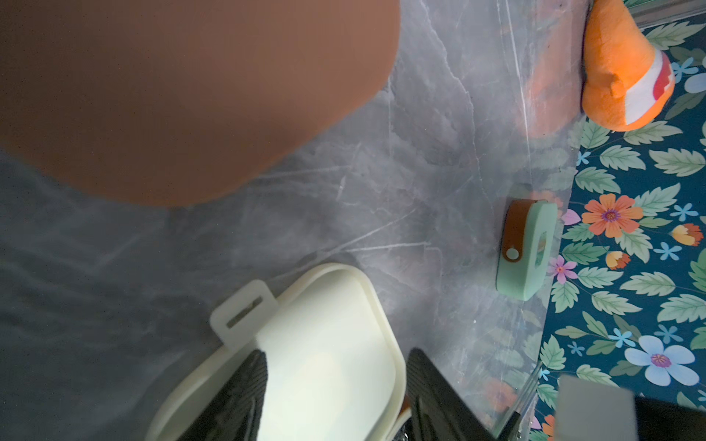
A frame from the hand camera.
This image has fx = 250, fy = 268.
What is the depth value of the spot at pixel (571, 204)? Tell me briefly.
Approximately 582mm.
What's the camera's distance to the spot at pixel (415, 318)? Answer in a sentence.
The spot at pixel (415, 318) sits about 178mm away.
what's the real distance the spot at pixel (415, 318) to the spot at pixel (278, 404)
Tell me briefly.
Best guess: 107mm.
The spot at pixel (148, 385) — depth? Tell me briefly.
Maybe 76mm.
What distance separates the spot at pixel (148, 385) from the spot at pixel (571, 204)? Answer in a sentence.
I get 796mm.
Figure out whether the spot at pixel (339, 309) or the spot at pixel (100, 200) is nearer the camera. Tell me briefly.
The spot at pixel (100, 200), I think.
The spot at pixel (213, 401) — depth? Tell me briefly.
Close to 67mm.
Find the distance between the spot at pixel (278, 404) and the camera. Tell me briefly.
Close to 109mm.
